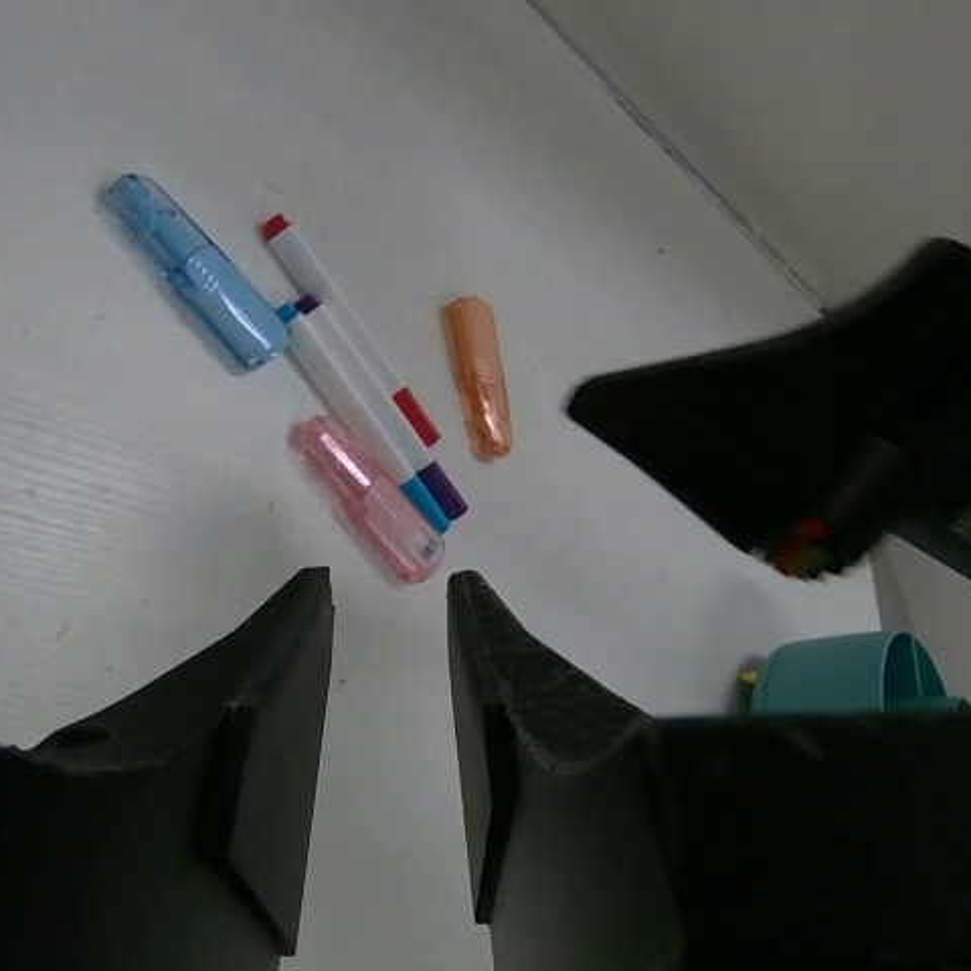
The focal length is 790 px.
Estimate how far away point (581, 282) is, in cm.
51.6
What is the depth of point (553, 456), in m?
0.449
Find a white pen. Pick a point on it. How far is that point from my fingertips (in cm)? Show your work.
Where the fingertips would meet: at (387, 583), depth ≈ 14.9 cm
White pen: at (288, 243), depth ≈ 33.9 cm
Forward = object depth - fingertip depth = 33.9 - 14.9 = 19.0 cm
Right of the fingertips ≈ -5.0 cm
Down from the fingertips ≈ -12.5 cm
Straight-line distance = √(forward² + right² + down²) = √(19.0² + (-5.0)² + (-12.5)²) = 23.3 cm
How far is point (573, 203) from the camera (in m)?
0.533
